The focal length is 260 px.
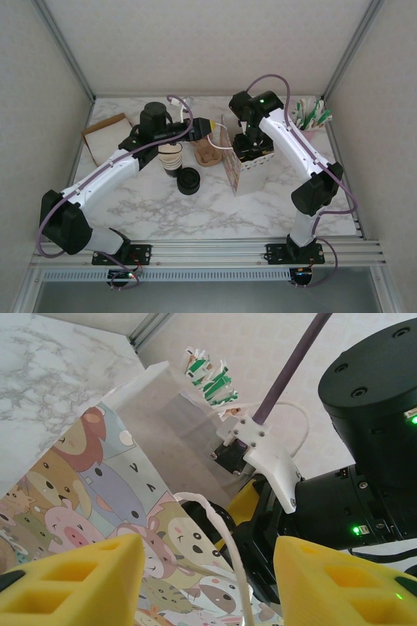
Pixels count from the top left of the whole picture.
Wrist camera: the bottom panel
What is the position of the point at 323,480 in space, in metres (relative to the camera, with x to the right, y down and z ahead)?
(0.083, 0.009, 0.182)

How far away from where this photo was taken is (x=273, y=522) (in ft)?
0.55

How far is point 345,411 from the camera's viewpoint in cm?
11.2

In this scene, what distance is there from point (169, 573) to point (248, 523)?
7.1 cm

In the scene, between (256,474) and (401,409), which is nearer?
(401,409)

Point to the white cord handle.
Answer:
(218, 518)

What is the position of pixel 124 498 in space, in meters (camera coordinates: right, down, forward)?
(-0.054, 0.019, 0.164)

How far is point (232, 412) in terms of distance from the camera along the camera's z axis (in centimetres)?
47.5

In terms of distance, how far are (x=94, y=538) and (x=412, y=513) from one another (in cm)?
21.4

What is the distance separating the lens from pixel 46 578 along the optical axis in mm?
63

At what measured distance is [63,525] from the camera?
0.20 meters

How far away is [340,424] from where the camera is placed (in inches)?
4.82

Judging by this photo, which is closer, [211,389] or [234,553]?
[234,553]

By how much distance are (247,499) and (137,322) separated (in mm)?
671

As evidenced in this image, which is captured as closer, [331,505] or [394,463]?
[394,463]

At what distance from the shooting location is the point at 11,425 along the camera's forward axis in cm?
36.0

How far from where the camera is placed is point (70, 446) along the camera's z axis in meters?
0.15

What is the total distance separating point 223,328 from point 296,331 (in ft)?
0.61
